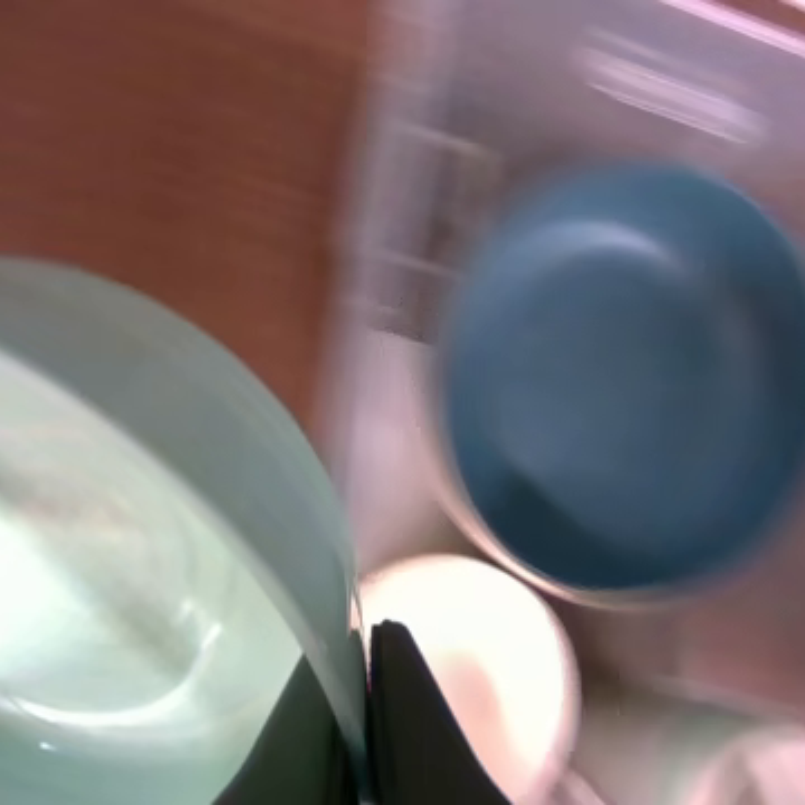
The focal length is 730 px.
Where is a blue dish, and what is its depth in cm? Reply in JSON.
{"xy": [638, 349], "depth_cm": 38.7}
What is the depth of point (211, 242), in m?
0.37
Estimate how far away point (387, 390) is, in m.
0.38
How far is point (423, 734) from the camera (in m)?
0.07
